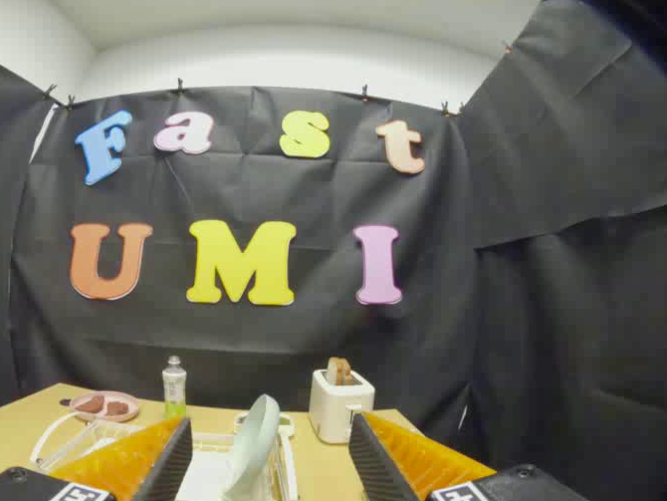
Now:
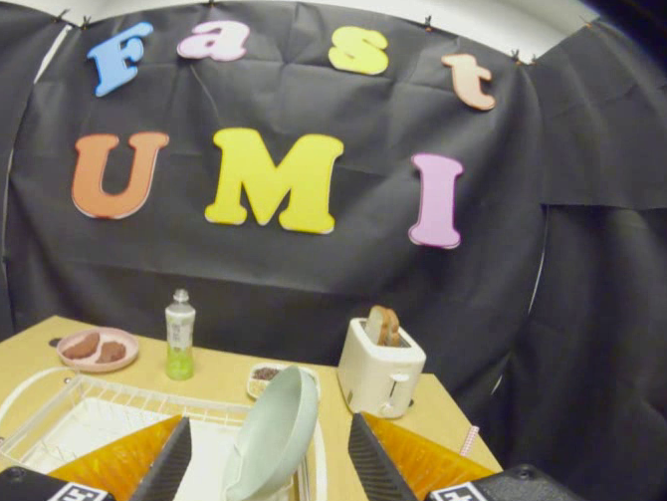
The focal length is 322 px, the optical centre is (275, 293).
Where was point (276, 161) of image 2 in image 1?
[242, 247]
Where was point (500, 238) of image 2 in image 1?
[441, 286]
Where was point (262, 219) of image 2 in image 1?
[234, 297]
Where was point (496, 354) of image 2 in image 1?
[454, 388]
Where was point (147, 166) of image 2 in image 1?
[135, 254]
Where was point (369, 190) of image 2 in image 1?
[321, 264]
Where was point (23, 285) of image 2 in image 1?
[28, 356]
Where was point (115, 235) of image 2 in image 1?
[111, 314]
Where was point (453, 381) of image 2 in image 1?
[418, 416]
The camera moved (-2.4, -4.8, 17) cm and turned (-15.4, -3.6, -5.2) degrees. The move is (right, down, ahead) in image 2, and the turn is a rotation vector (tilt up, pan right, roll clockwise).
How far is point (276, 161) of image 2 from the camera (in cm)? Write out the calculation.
Match in image 1: (242, 247)
Lens distortion: too large to triangulate
Depth ≈ 76.4 cm
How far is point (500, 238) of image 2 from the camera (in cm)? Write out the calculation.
Match in image 1: (441, 286)
Lens distortion: too large to triangulate
Depth ≈ 78.0 cm
